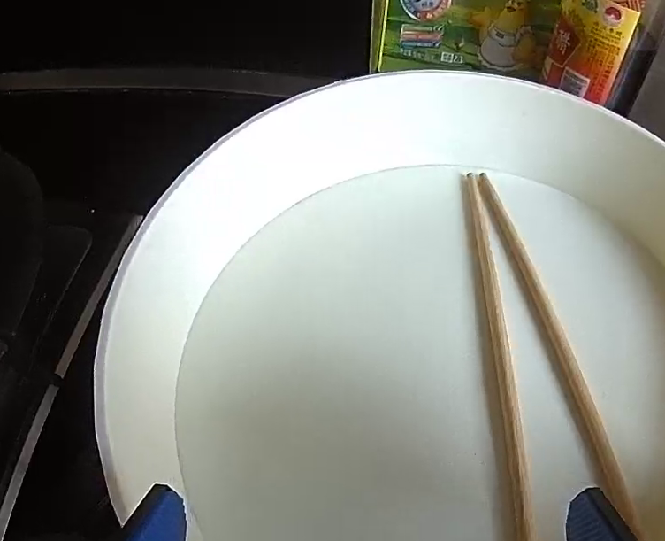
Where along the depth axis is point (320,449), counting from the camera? 20.3 cm.
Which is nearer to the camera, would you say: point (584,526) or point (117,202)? Point (584,526).
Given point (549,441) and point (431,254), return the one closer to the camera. Point (549,441).
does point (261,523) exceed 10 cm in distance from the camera Yes.
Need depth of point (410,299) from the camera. 24.3 cm.
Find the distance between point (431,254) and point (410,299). 2.9 cm.
